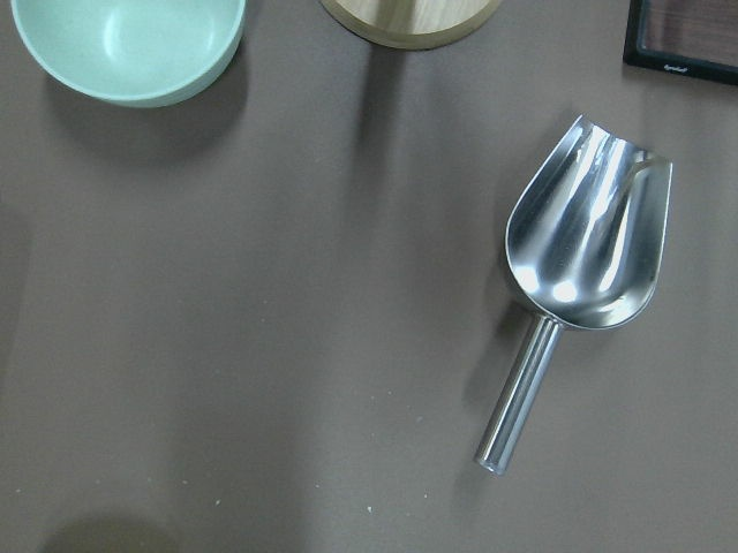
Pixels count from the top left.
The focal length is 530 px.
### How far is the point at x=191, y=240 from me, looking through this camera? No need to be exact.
Close to 35cm.

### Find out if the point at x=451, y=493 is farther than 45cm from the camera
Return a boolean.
False

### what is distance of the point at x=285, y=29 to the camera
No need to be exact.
37cm, roughly.

